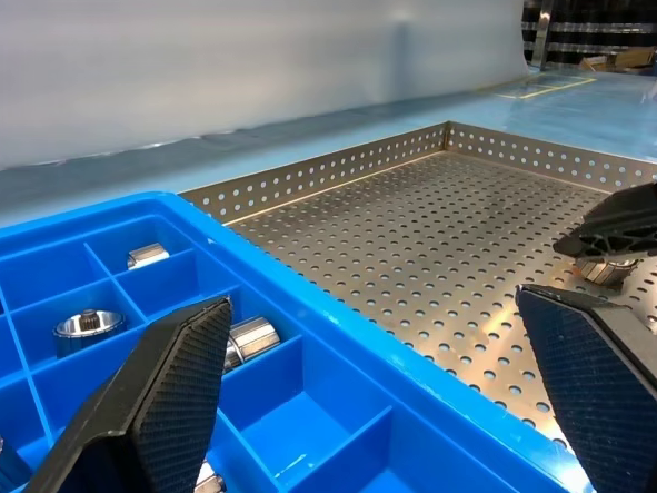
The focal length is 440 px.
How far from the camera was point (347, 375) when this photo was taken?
7.28 inches

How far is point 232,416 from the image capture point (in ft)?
0.631

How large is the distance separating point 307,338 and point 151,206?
0.172 meters

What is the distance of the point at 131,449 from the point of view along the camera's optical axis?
62 millimetres

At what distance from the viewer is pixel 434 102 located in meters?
0.830

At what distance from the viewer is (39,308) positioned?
0.228m

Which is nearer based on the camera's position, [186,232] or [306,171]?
[186,232]

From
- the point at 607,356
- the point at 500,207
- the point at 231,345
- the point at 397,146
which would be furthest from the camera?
the point at 397,146

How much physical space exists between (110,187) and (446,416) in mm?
458

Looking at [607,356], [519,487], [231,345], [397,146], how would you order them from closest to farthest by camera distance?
[607,356]
[519,487]
[231,345]
[397,146]

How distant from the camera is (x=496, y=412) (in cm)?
14.2

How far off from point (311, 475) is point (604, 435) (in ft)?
0.323

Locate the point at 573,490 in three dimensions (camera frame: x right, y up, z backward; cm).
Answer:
(6.7, -6.6, -11.8)

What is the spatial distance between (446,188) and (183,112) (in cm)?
39.1

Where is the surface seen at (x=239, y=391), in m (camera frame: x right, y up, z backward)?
(-0.038, -0.063, -0.190)

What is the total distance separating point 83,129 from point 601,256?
593 mm

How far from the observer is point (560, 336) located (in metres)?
0.087

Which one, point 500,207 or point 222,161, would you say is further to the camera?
point 222,161

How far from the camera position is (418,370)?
15.9cm

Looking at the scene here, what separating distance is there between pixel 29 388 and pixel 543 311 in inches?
7.84

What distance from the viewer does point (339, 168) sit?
485mm

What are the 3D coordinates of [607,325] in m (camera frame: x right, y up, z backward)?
(0.048, -0.014, -0.074)

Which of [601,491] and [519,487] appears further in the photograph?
[519,487]
